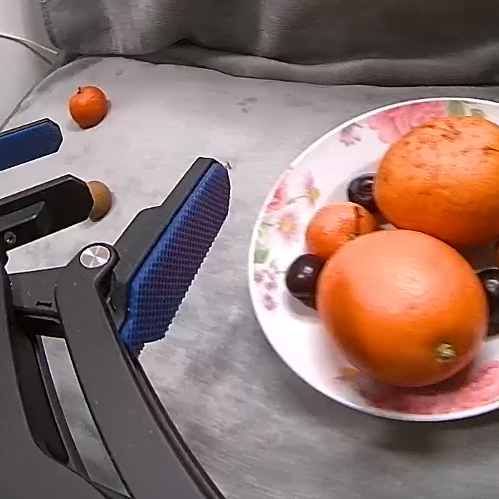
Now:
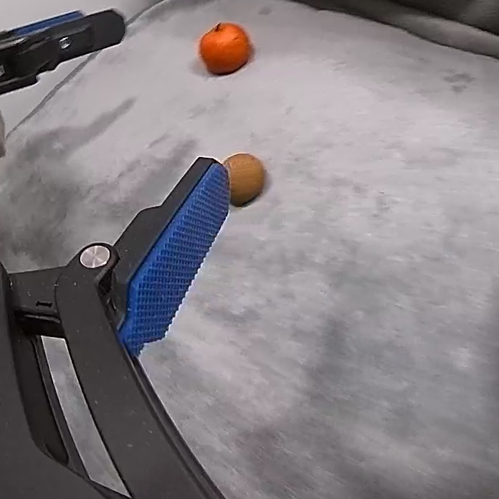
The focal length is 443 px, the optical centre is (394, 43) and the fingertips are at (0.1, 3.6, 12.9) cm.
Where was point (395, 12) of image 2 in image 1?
[209, 57]
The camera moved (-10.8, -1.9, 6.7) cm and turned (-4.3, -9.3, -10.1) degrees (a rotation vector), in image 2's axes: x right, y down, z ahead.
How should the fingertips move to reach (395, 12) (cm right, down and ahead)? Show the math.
Same point in image 1: (209, 57)
Lens distortion: too large to triangulate
Depth by eye: about 34.4 cm
Right of the camera = (x - centre x) * depth / focal length = (395 - 394) * 34.4 / 443 = 0.1 cm
Down from the camera = (y - centre y) * depth / focal length = (12 - 43) * 34.4 / 443 = -2.4 cm
Offset = (right, down, depth) - fingertips = (0.1, -2.4, 34.4) - (0.1, 3.6, 12.9) = (0.0, -6.0, 21.5) cm
Between the fingers? no
